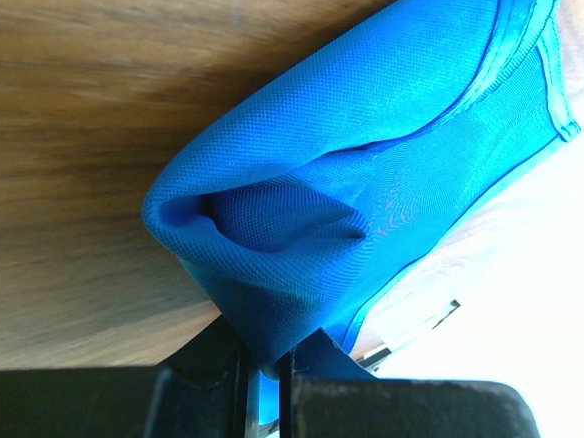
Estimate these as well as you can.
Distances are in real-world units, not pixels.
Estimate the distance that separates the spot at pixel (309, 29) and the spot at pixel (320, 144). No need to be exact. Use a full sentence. Taking depth into account, the spot at pixel (309, 29) and the spot at pixel (320, 144) are 0.02 metres apart.
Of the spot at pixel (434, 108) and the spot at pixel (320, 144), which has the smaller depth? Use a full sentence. In this photo, of the spot at pixel (434, 108) and the spot at pixel (320, 144), the one closer to the camera is the spot at pixel (320, 144).
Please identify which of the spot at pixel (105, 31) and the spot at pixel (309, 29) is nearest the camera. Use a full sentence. Comparing how far the spot at pixel (105, 31) and the spot at pixel (309, 29) are from the camera, the nearer is the spot at pixel (105, 31).
